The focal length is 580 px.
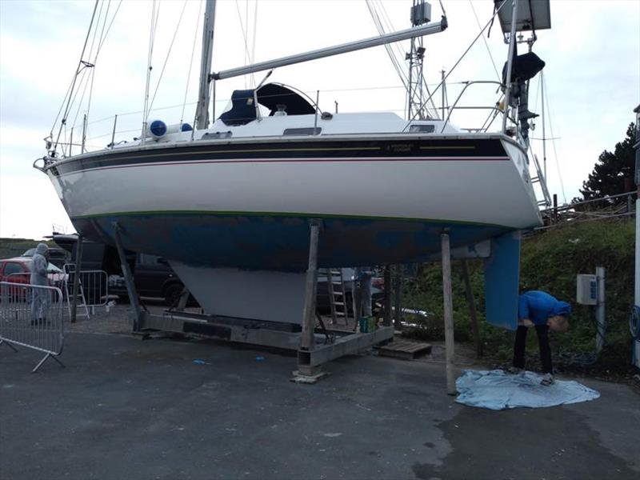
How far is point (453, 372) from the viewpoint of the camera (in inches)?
226

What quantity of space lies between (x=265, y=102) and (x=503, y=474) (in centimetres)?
538

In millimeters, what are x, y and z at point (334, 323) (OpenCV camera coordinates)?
(244, 1457, 10141)

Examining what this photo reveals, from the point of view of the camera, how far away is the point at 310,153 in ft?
20.4

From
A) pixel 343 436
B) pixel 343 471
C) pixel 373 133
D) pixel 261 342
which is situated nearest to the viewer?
pixel 343 471

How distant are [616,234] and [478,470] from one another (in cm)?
663

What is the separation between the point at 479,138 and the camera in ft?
18.5

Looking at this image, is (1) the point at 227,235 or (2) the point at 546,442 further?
(1) the point at 227,235

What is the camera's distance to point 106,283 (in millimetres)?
12367

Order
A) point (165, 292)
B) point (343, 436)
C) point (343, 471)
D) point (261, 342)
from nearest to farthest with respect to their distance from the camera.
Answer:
point (343, 471)
point (343, 436)
point (261, 342)
point (165, 292)

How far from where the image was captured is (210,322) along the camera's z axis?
8047 mm

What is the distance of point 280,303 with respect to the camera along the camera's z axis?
7727 mm

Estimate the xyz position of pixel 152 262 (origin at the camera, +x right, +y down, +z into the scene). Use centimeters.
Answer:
(-373, 49, 1294)

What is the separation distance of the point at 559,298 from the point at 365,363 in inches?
132

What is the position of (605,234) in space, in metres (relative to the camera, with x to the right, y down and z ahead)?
(4.58, -0.08, 9.34)

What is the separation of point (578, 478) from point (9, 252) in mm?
25033

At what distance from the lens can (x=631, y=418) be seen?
513 cm

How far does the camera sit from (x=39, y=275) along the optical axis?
9.88 metres

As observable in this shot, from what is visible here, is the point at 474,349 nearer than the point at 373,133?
No

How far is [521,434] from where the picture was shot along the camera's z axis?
15.2 feet

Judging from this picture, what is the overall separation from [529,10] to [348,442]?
5.19 meters

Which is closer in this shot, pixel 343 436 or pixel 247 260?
pixel 343 436

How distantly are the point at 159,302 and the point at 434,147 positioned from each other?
9.22 meters
